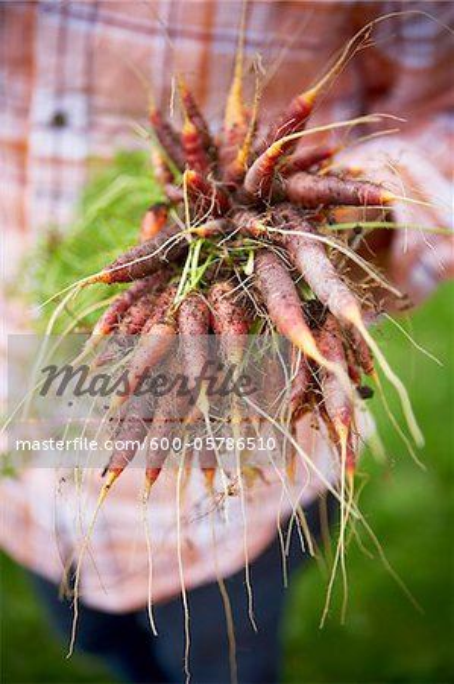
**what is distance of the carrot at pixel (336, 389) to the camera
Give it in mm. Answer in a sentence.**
It's roughly 697 millimeters from the lens.

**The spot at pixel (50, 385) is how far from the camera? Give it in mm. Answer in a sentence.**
It's roughly 807 millimeters from the lens.

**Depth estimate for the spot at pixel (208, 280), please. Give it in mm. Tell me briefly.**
740 millimeters, roughly.

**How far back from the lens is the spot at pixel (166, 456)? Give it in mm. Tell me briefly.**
Somewhere near 725 millimeters.

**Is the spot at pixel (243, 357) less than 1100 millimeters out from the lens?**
Yes

